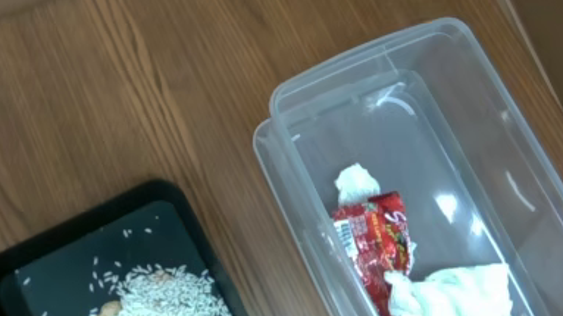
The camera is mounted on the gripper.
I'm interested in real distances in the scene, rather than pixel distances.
Straight-line distance, point x=319, y=53 to point x=478, y=127: 6.6 inches.
In camera coordinates, point x=478, y=127 has a depth of 17.8 inches.
The distance between the lens and point x=454, y=207 is 18.9 inches.
Comparing point x=72, y=285 and point x=319, y=53, the more distant object is point x=319, y=53.
In this image, the depth of point x=400, y=232 is roughly 16.1 inches.
Point x=299, y=205 has a depth from the camera of 17.2 inches.
